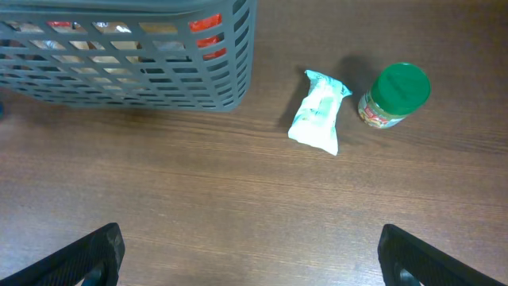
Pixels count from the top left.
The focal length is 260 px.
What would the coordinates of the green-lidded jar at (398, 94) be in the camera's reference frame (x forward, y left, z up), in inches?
(12.9, -7.4, 2.4)
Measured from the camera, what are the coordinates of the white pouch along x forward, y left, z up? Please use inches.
(14.5, -3.5, 0.6)
